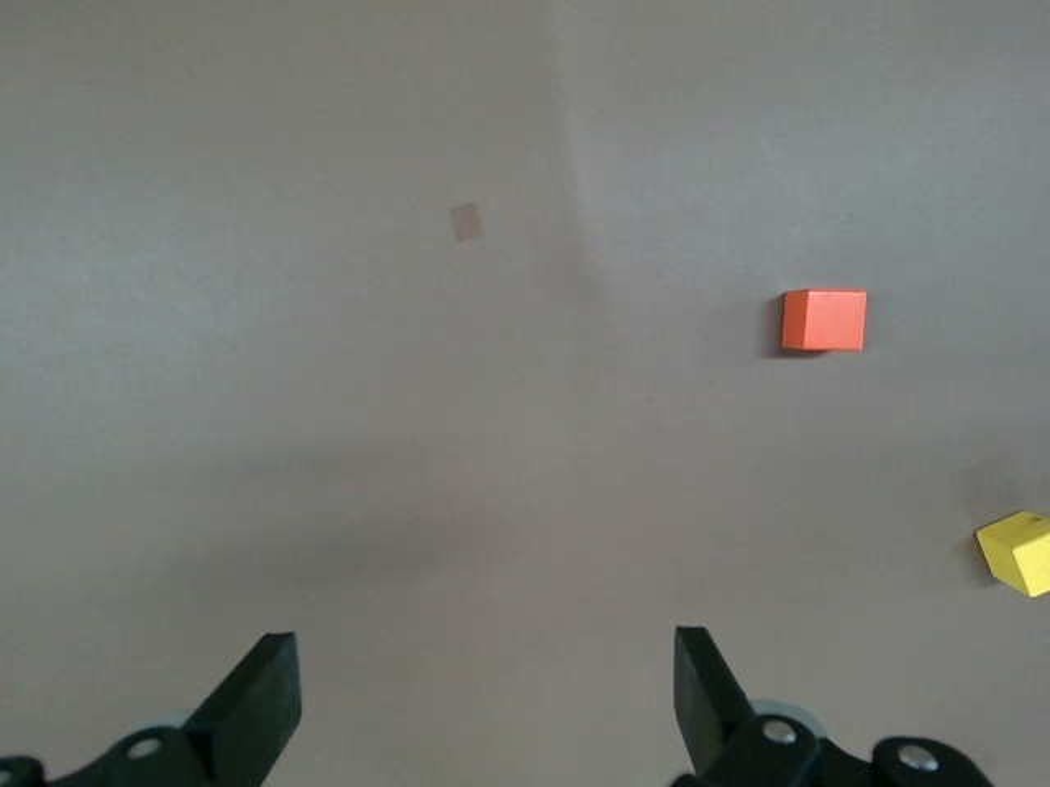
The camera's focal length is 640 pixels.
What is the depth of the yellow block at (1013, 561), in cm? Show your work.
Real span ~ 6.2 cm
Edges: (1013, 515), (1013, 586)
Apparent span = 586 - 515 = 71 px
Depth = focal length * real span / apparent span = 640 * 6.2 / 71 = 55.9 cm
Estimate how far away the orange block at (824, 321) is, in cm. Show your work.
Real span ~ 4.9 cm
Edges: (824, 289), (824, 350)
Apparent span = 350 - 289 = 61 px
Depth = focal length * real span / apparent span = 640 * 4.9 / 61 = 51.4 cm
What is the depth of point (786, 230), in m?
0.55
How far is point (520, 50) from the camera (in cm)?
52.7
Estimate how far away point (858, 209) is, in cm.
54.4
